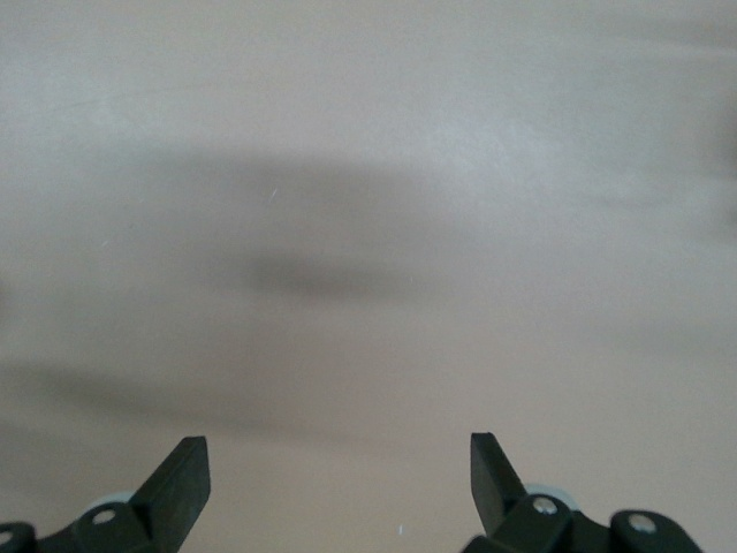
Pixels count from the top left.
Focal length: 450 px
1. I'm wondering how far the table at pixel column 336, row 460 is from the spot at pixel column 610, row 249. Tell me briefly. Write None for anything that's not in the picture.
Around 35.6 centimeters.
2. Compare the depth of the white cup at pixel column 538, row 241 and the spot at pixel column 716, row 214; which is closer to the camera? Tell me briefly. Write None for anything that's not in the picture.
None
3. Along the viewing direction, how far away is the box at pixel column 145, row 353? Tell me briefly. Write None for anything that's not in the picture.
None
